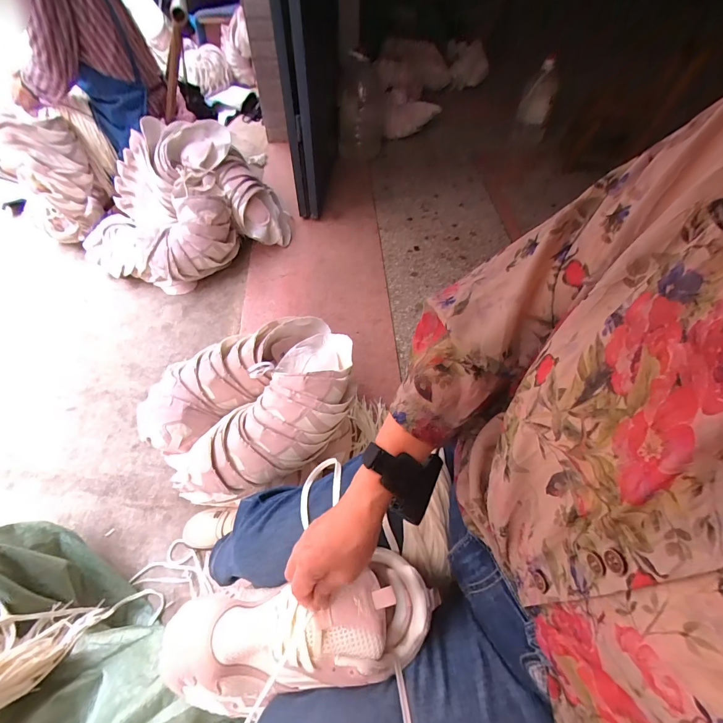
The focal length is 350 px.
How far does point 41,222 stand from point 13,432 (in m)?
0.824

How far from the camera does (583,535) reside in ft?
0.644

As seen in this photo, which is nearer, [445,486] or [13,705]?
[445,486]

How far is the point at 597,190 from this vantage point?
230 millimetres

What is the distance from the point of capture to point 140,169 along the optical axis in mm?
1153

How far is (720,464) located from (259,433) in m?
0.631

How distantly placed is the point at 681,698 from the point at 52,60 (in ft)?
5.960

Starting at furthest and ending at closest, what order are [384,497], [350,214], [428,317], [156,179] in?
[350,214] > [156,179] > [428,317] > [384,497]

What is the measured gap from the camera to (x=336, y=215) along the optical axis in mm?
1469

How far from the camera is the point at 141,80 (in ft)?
4.050

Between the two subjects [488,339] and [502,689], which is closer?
[488,339]

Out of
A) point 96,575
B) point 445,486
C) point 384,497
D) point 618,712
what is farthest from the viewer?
point 96,575

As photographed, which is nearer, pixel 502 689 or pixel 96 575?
pixel 502 689

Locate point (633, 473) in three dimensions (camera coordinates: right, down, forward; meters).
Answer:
(0.132, 0.054, 0.170)

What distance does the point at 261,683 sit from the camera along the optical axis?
0.341m

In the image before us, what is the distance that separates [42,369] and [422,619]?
136.7 centimetres

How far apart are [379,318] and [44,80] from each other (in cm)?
133.7

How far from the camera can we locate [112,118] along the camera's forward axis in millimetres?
1232

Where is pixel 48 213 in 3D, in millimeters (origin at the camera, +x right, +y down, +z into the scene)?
(-1153, -545, 1285)

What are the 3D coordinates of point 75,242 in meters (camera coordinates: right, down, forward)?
(-1.127, -0.469, 1.376)

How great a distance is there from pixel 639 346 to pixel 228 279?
1.357 metres

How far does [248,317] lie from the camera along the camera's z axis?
3.911 feet

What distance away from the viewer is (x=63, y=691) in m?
0.556
